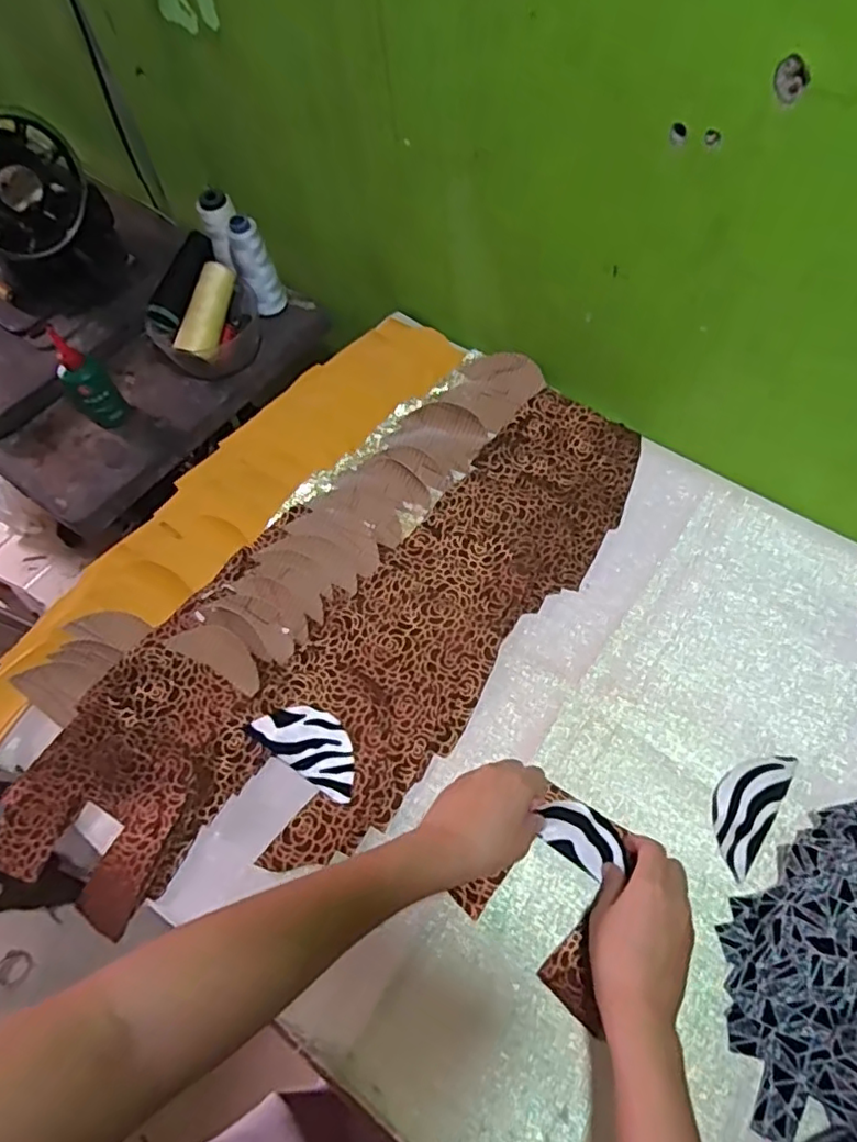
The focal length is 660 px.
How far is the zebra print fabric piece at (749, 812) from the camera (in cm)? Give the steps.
Edges: (790, 756), (734, 879)
True size ≈ 10.5 cm
Apparent size = √((790 - 734)² + (879 - 756)²) = 135 px
Depth = focal length × true size / apparent size = 660 × 10.5 / 135 = 51.3 cm
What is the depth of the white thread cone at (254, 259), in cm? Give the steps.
Edges: (231, 216), (276, 315)
True size ≈ 12.7 cm
Apparent size = √((276 - 231)² + (315 - 216)²) = 109 px
Depth = focal length × true size / apparent size = 660 × 12.7 / 109 = 76.9 cm
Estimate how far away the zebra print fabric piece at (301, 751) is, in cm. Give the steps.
Edges: (250, 722), (351, 800)
True size ≈ 10.6 cm
Apparent size = √((351 - 250)² + (800 - 722)²) = 128 px
Depth = focal length × true size / apparent size = 660 × 10.6 / 128 = 54.7 cm
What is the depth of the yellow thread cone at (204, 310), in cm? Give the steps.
Edges: (226, 266), (191, 354)
True size ≈ 10.6 cm
Apparent size = √((226 - 191)² + (354 - 266)²) = 95 px
Depth = focal length × true size / apparent size = 660 × 10.6 / 95 = 73.6 cm
